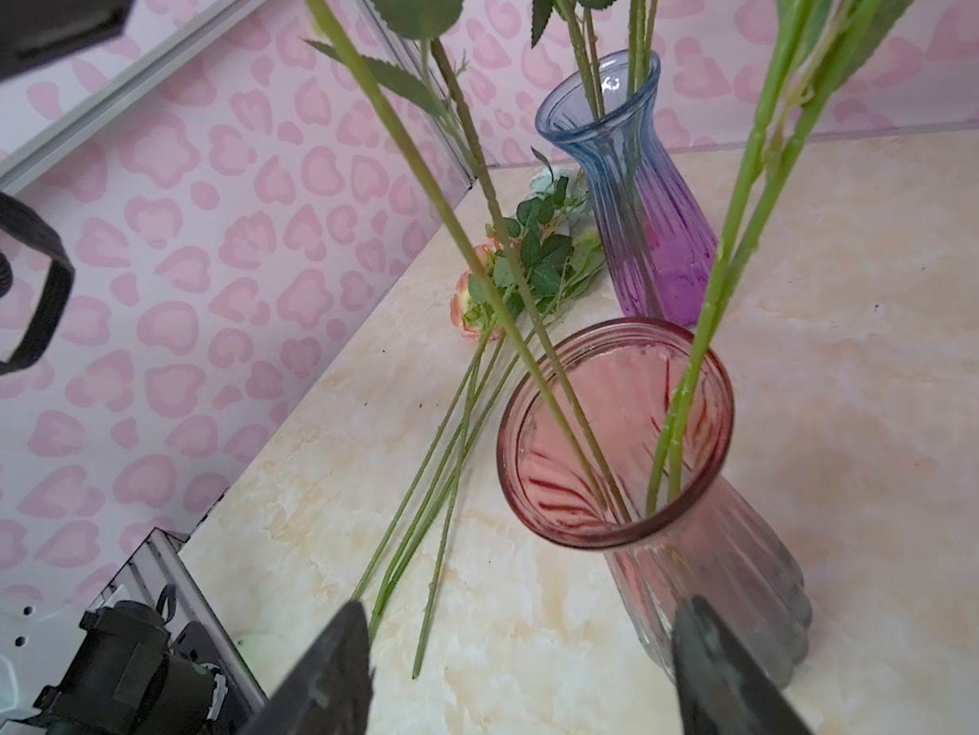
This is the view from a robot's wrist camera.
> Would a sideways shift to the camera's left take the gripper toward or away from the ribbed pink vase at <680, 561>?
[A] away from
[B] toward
A
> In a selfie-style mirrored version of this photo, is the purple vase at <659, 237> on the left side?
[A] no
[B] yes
B
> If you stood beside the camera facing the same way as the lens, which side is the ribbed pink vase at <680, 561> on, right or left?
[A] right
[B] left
A
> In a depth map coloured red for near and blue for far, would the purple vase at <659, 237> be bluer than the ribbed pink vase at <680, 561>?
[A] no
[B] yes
B
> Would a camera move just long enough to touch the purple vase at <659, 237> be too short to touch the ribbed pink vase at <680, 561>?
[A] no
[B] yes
A
